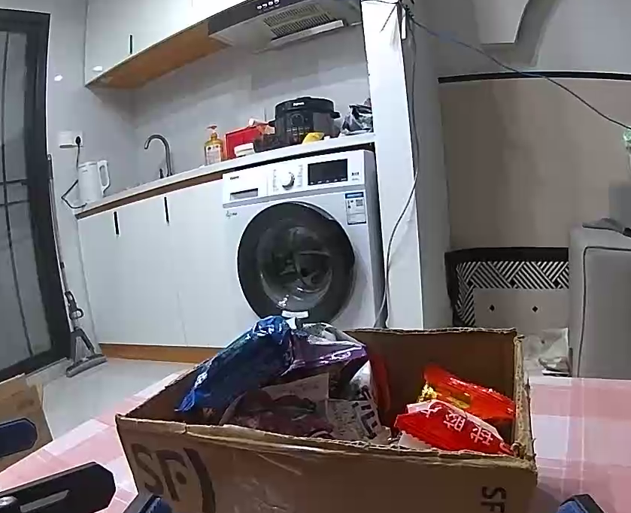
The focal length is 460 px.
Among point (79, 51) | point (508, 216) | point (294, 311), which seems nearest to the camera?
point (294, 311)

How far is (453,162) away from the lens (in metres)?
2.225

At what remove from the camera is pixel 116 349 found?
293.8 cm

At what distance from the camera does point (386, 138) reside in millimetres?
1695

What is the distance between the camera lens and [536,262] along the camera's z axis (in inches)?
80.62

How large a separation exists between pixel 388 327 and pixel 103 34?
288.5 centimetres

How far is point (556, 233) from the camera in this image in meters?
2.005

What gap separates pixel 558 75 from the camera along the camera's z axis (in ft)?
6.364

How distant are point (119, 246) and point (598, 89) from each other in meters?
2.805

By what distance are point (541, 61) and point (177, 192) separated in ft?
6.501

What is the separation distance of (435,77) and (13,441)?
2329 mm

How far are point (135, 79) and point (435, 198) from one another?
246.7 cm

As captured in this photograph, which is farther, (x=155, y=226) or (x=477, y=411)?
(x=155, y=226)

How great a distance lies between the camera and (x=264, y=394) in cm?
22.3

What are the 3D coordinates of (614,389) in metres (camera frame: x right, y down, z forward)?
(0.318, 0.126, 0.402)

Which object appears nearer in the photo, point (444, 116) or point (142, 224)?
point (444, 116)

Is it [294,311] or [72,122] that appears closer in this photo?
[294,311]

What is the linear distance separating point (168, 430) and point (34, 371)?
3.035 metres

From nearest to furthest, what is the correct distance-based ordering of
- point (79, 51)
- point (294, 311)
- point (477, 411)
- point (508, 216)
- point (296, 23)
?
1. point (477, 411)
2. point (294, 311)
3. point (508, 216)
4. point (296, 23)
5. point (79, 51)

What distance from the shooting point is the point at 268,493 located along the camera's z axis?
0.593 ft

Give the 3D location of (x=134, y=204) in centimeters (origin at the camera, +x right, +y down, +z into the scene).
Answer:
(-108.1, -35.7, 262.8)

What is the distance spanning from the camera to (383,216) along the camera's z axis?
173.8cm

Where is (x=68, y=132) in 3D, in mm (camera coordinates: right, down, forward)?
(-1734, -968, 2865)
